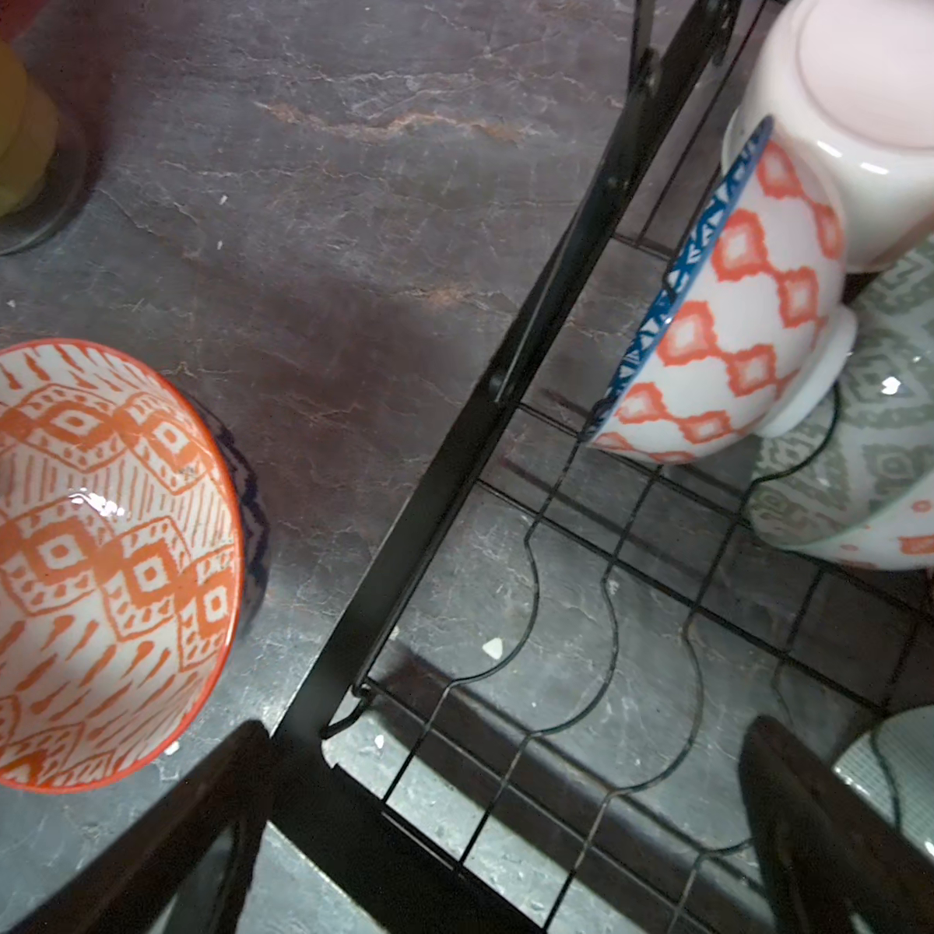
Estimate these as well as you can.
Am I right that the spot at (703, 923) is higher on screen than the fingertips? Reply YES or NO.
NO.

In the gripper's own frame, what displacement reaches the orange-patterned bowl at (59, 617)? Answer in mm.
Left 151 mm, down 42 mm and forward 78 mm.

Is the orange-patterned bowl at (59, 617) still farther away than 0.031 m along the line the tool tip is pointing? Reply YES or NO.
YES.

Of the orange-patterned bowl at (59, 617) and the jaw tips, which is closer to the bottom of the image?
The jaw tips.

